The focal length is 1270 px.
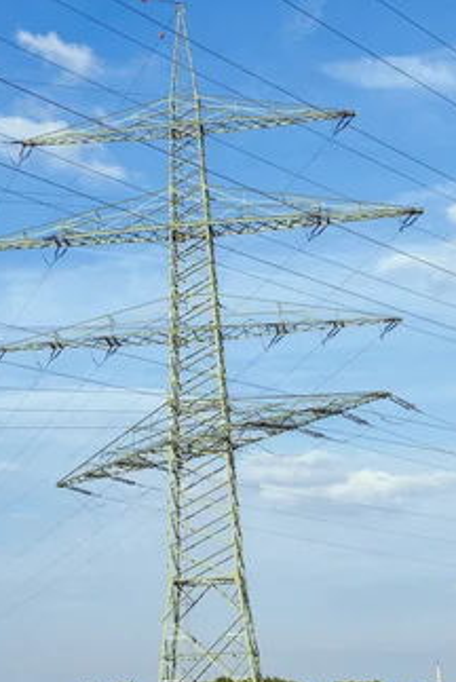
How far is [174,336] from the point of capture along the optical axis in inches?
1756

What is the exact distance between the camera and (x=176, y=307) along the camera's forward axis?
45.1 m

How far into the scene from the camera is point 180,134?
47.4 meters

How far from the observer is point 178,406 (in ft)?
142
